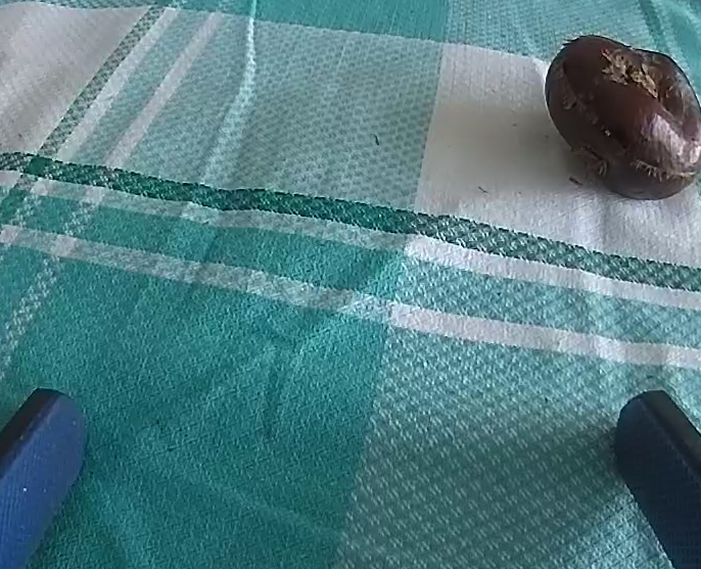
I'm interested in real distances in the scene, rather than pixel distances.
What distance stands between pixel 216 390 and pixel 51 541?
4.3 cm

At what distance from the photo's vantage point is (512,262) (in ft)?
0.449

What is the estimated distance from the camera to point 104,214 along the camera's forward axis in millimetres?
141

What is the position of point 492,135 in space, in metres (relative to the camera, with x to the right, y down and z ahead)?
(0.038, -0.039, 0.160)

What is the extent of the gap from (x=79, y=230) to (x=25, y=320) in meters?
0.026

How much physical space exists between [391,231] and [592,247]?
4.8 centimetres

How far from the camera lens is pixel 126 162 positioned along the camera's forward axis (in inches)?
5.96

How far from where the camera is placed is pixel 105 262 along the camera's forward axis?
0.435 feet

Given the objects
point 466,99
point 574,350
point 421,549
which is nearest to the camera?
point 421,549

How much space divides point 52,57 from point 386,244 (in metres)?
0.131

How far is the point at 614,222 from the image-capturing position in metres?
0.144

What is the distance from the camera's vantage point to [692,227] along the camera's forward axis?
14.4 centimetres

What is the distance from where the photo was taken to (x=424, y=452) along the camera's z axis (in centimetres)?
11.2

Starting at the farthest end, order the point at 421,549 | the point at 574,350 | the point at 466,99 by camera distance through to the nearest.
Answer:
the point at 466,99 > the point at 574,350 > the point at 421,549

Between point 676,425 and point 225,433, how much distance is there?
79 mm

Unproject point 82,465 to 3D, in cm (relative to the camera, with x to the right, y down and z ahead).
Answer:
(-4.9, 3.5, 10.7)

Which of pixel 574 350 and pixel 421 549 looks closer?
pixel 421 549

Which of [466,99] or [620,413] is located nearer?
[620,413]

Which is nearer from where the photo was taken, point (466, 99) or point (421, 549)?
point (421, 549)

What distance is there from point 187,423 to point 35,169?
0.277ft

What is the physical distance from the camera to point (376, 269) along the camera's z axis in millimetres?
134

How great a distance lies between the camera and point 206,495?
0.106 metres

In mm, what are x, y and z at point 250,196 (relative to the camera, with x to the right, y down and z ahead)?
(-23, -20, 145)
